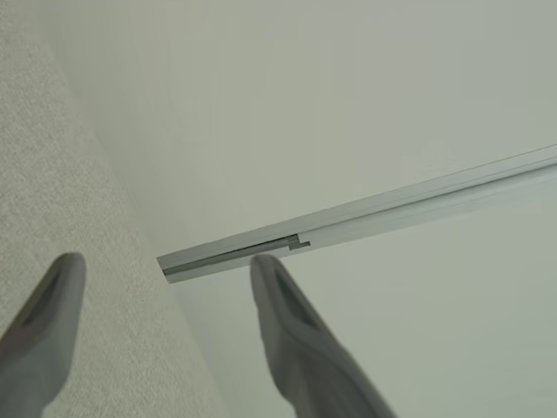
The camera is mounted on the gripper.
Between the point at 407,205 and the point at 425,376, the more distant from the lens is the point at 425,376.
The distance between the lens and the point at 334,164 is 71.8 centimeters.
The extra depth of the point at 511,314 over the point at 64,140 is 53.9 centimeters.
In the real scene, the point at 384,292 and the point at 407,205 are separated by 16.4 centimeters, point to point.
